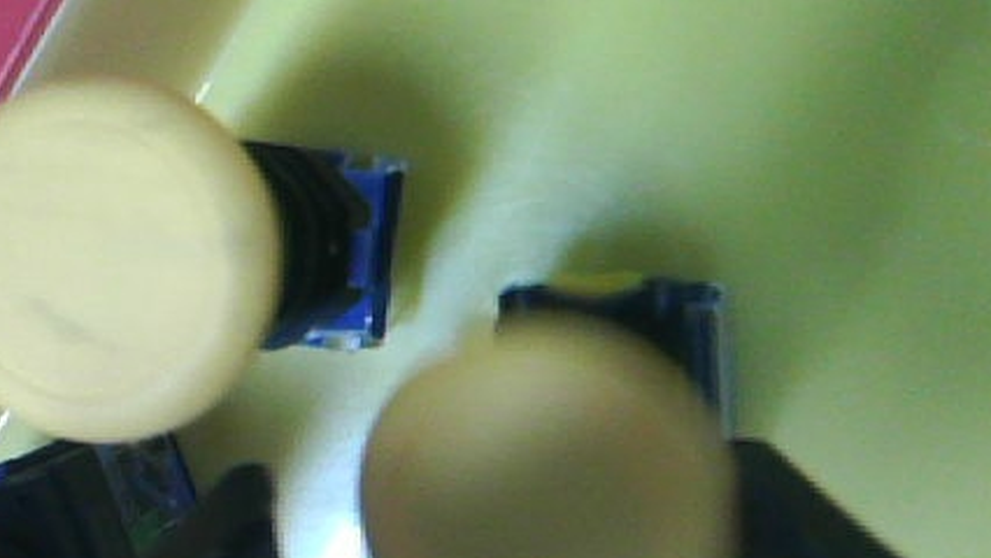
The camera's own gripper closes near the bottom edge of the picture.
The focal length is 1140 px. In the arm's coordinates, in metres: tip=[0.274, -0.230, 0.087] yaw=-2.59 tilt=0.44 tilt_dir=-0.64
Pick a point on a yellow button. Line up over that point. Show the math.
Yellow button: at (545, 508)
Going straight down, the gripper lands at: (515, 545)
Offset right in the picture ≈ 0.004 m
Offset up in the picture ≈ 0.006 m
Picture right, in the arm's axes = (cos(yaw), sin(yaw)) = (cos(-2.59), sin(-2.59)) = (-0.852, -0.524)
Picture up, in the arm's axes = (-sin(yaw), cos(yaw)) = (0.524, -0.852)
Move = offset right * picture right + offset up * picture up = 0.004 * (-0.852, -0.524) + 0.006 * (0.524, -0.852) = (0.000, -0.007) m
New position = tip + move = (0.274, -0.230) + (0.000, -0.007) = (0.274, -0.237) m
Distance to move = sqrt(0.000^2 + (-0.007)^2) = 0.007 m
Lined up already (within 0.02 m)? 0.007 < 0.02, so yes
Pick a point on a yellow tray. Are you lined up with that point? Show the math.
Yellow tray: at (915, 3)
Going straight down, the gripper lands at: (515, 545)
Offset right in the picture ≈ 0.053 m
Offset up in the picture ≈ 0.069 m
Picture right, in the arm's axes = (cos(yaw), sin(yaw)) = (cos(-2.59), sin(-2.59)) = (-0.852, -0.524)
Picture up, in the arm's axes = (-sin(yaw), cos(yaw)) = (0.524, -0.852)
Move = offset right * picture right + offset up * picture up = 0.053 * (-0.852, -0.524) + 0.069 * (0.524, -0.852) = (-0.009, -0.087) m
New position = tip + move = (0.274, -0.230) + (-0.009, -0.087) = (0.265, -0.317) m
Distance to move = sqrt((-0.009)^2 + (-0.087)^2) = 0.087 m
Lined up (within 0.02 m)? 0.087 >= 0.02, so no
